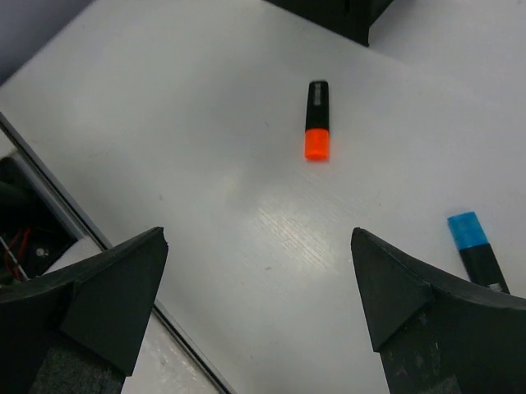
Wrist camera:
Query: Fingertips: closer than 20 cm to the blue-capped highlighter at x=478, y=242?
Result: no
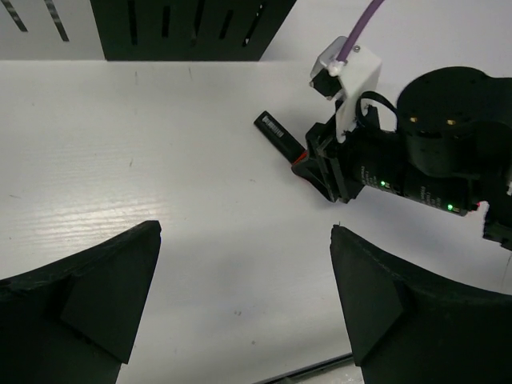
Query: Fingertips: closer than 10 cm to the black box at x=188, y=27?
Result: no
